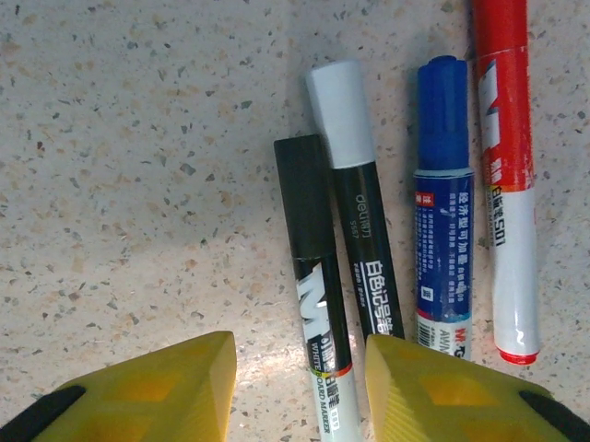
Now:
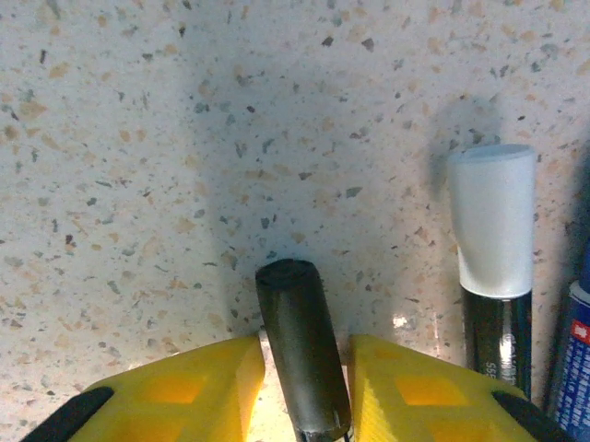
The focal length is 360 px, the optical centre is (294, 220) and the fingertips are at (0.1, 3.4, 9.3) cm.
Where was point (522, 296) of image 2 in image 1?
[367, 164]
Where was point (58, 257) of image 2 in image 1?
[32, 159]
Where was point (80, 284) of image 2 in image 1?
[49, 181]
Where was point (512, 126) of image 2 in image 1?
[355, 54]
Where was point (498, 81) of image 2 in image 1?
[339, 22]
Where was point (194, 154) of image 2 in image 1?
[129, 78]
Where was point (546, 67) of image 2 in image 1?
[372, 12]
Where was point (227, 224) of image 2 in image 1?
[156, 130]
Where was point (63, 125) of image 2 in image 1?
[33, 59]
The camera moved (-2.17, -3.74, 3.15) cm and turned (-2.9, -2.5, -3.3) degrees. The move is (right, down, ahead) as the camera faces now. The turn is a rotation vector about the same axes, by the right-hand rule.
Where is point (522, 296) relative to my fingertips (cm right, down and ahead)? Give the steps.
Match in image 1: (367, 164)
Lens distortion: small
Without the rotation = (367, 164) rotated by (2.9, 2.5, 3.3) degrees = (388, 149)
Shift in y = 149 - 296 = -147 px
Pixels from centre = 149 - 220 = -71 px
Depth = (focal length · move down - pixels from centre · move ahead) / shift = (360 · (-3.74) - (-71) · 3.15) / (-147) = (-1346.4 - (-223.65)) / (-147) = -1122.75 / (-147) = 7.6 cm
Right of the camera = (x - centre x) · depth / focal length = (522 - 294) · 7.6 / 360 = 4.8 cm
Down from the camera = (y - centre y) · depth / focal length = (296 - 220) · 7.6 / 360 = 1.6 cm
Offset = (right, down, depth) - fingertips = (4.8, 1.6, 7.6) - (0.1, 3.4, 9.3) = (4.7, -1.8, -1.7) cm
Would closing now pinch that exact spot? no
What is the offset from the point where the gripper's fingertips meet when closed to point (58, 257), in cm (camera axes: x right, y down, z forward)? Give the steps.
Match in image 1: (32, 159)
Lens distortion: small
Without the rotation = (32, 159) rotated by (2.9, 2.5, 3.3) degrees = (57, 128)
Shift in y = 128 - 257 = -129 px
Pixels from centre = 128 - 220 = -92 px
Depth = (focal length · move down - pixels from centre · move ahead) / shift = (360 · (-3.74) - (-92) · 3.15) / (-129) = (-1346.4 - (-289.8)) / (-129) = -1056.6 / (-129) = 8.2 cm
Right of the camera = (x - centre x) · depth / focal length = (58 - 294) · 8.2 / 360 = -5.4 cm
Down from the camera = (y - centre y) · depth / focal length = (257 - 220) · 8.2 / 360 = 0.8 cm
Offset = (right, down, depth) - fingertips = (-5.4, 0.8, 8.2) - (0.1, 3.4, 9.3) = (-5.5, -2.6, -1.1) cm
Would closing now pinch that exact spot? no
